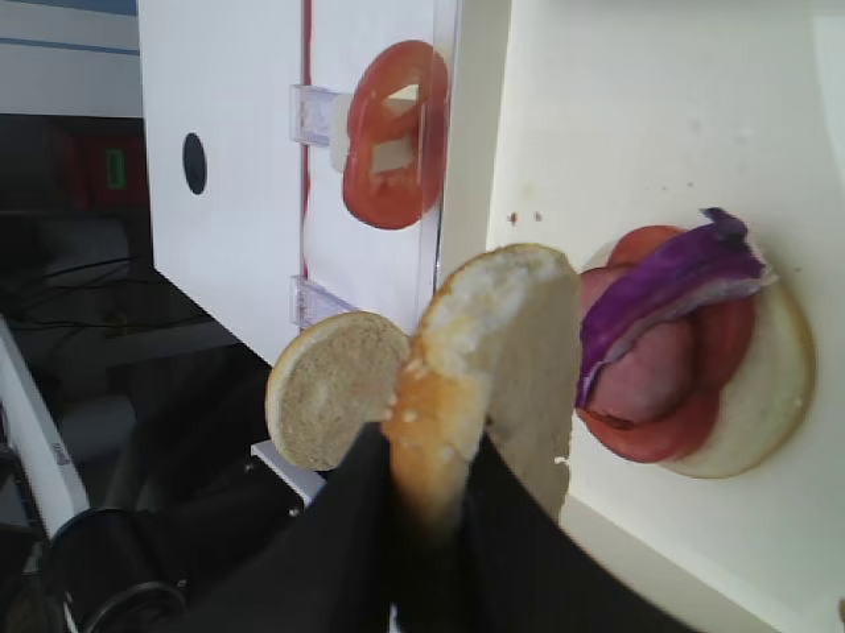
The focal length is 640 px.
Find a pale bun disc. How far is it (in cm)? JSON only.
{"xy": [333, 379], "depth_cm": 34.6}
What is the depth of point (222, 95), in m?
0.543
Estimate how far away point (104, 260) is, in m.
2.730
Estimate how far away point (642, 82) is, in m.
0.246
